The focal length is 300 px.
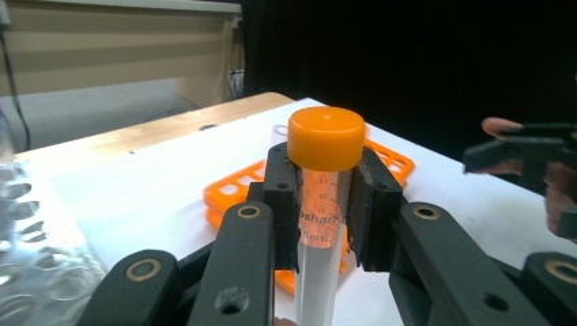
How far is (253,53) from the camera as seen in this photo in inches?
56.72

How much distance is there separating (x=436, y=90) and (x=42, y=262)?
3.742 ft

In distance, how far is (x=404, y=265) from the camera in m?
0.072

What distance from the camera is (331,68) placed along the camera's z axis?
1312mm

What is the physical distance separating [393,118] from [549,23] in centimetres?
51.5

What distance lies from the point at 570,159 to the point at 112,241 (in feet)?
1.322

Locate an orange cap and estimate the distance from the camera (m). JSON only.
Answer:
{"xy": [325, 139], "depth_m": 0.083}

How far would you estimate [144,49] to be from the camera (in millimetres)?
1487

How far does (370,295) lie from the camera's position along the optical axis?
10.13 inches

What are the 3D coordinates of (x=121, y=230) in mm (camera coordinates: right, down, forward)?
(-154, 62, 272)

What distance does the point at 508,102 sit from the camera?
906mm

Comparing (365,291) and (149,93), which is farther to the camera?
(149,93)

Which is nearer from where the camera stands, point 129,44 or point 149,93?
point 129,44

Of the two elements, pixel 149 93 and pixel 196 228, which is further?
pixel 149 93

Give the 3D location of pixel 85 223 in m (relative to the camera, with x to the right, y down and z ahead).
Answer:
(-0.188, 0.056, 0.271)

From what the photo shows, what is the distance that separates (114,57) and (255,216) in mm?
1650

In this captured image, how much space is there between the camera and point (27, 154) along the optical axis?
37.2cm

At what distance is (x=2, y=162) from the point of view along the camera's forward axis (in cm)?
20.8
